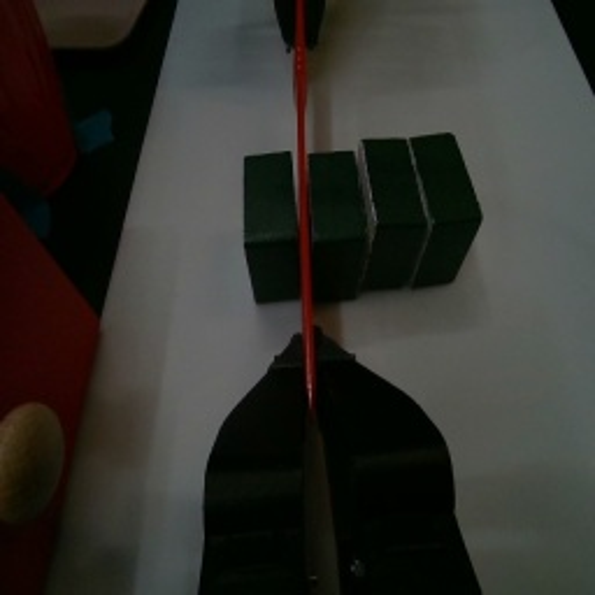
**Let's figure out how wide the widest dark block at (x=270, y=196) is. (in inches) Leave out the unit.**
0.8

